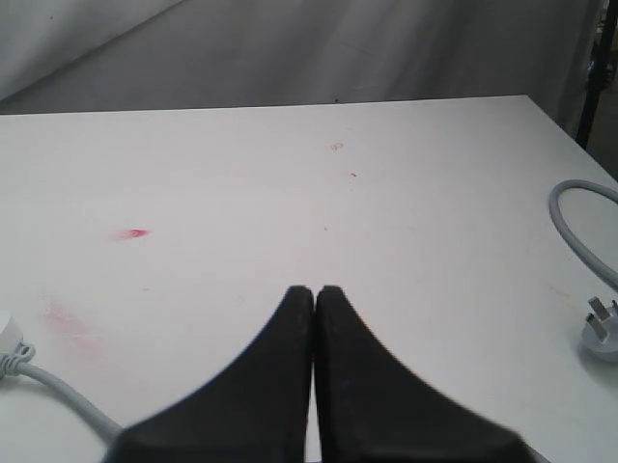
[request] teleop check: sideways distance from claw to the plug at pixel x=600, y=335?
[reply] Right 6.9 inches
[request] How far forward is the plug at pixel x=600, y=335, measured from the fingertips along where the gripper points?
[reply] Approximately 5.6 inches
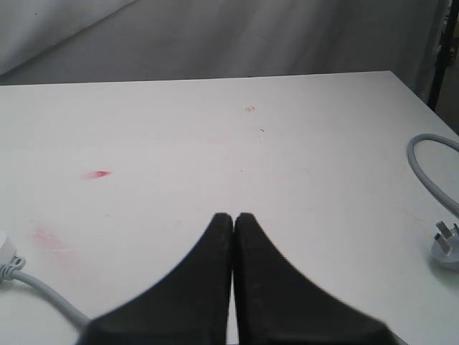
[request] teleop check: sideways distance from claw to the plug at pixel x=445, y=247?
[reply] Right 6.9 inches
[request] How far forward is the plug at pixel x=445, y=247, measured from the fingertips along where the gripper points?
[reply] Approximately 5.7 inches
